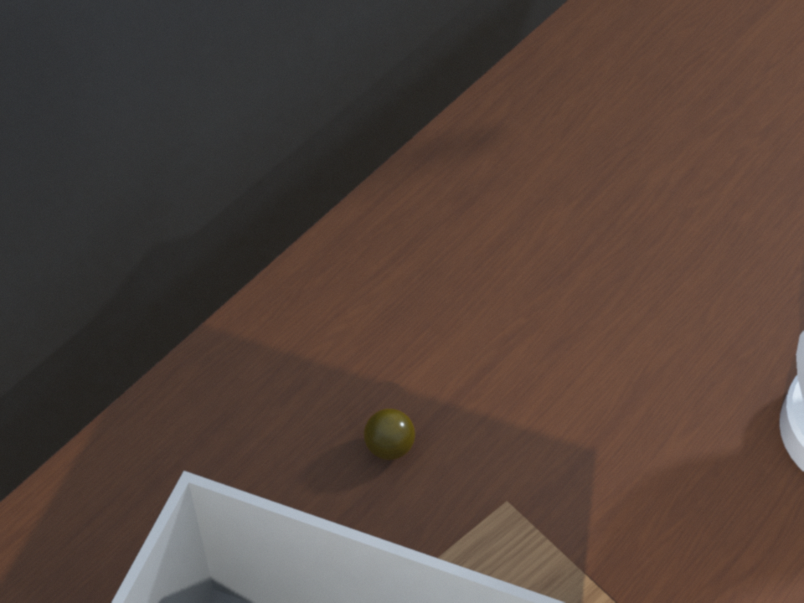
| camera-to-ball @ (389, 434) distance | 116 cm |
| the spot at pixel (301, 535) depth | 98 cm |
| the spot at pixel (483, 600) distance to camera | 95 cm |
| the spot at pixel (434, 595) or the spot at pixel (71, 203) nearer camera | The spot at pixel (434, 595) |
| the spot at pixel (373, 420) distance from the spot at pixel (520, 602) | 28 cm |
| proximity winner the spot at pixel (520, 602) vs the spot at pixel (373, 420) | The spot at pixel (520, 602) |
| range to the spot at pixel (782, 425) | 120 cm |
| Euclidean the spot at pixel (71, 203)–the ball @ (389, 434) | 40 cm |
